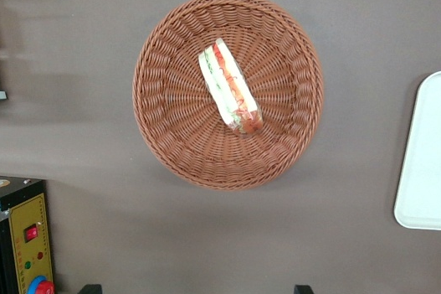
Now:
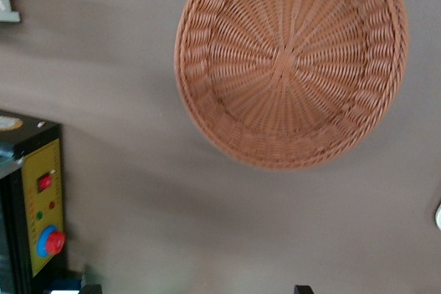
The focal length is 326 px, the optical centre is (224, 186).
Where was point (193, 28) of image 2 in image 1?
[146, 81]
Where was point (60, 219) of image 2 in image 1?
[49, 271]
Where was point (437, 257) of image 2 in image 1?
[408, 255]
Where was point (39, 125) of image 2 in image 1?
[25, 182]
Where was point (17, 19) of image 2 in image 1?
[4, 97]
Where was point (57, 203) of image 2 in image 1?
[45, 254]
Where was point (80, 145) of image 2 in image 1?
[64, 197]
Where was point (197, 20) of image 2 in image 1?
[148, 74]
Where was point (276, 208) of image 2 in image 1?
[248, 230]
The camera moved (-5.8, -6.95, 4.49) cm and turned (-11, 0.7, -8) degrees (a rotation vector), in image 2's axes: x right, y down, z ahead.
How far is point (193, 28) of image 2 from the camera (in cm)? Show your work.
Same point in image 1: (146, 81)
Lens distortion: small
With the camera's turn undone = (146, 81) rotated by (11, -0.7, 8) degrees = (156, -5)
Disparity in x = 156 - 193 = -37 px
Pixels from centre = 156 - 224 = -68 px
Depth = (focal length × move right - pixels from centre × move ahead) / disparity = (326 × (-5.8) - (-68) × 4.49) / (-37) = (-1890.8 - (-305.32)) / (-37) = -1585.48 / (-37) = 42.9 cm
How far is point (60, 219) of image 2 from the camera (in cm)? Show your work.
Same point in image 1: (49, 271)
Lens distortion: small
With the camera's turn undone = (49, 271) rotated by (11, -0.7, 8) degrees = (42, 182)
Disparity in y = 182 - 219 = -37 px
Pixels from centre = 182 - 186 = -4 px
Depth = (focal length × move down - pixels from centre × move ahead) / disparity = (326 × (-6.95) - (-4) × 4.49) / (-37) = (-2265.7 - (-17.96)) / (-37) = -2247.74 / (-37) = 60.7 cm
